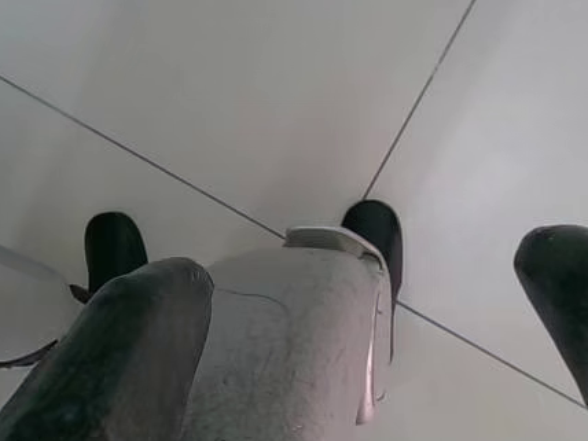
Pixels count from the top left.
Work out which of the spot at pixel (x=287, y=329) and the spot at pixel (x=114, y=201) is closer to the camera.
The spot at pixel (x=287, y=329).
Quick check: how far is the spot at pixel (x=393, y=117) from the spot at pixel (x=287, y=329)?
~0.483m.
I want to know how far the spot at pixel (x=519, y=188) is from the camera.
~0.570m.
Along the viewing direction, how far away is the spot at pixel (x=393, y=117)?
~0.598m.
